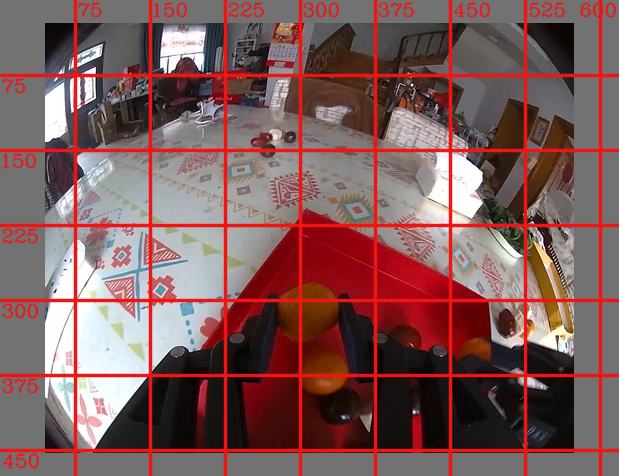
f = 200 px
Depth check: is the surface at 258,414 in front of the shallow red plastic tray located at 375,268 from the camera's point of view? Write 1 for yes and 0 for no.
1

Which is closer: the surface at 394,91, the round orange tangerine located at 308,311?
The round orange tangerine located at 308,311, it seems.

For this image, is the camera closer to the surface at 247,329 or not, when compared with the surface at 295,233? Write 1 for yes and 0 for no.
1

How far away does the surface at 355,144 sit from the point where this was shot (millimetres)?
About 456 mm.

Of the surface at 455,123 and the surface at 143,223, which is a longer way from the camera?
The surface at 455,123 is further away.

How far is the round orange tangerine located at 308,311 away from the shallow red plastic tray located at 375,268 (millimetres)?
Roughly 125 mm in a straight line.

